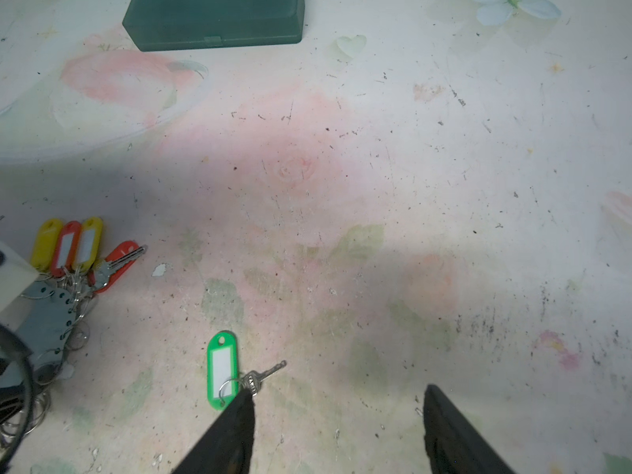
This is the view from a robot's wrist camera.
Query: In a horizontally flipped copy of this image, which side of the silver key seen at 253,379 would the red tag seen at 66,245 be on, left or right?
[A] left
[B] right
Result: B
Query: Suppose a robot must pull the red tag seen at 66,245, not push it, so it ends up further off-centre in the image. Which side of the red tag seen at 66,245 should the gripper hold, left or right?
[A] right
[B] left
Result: B
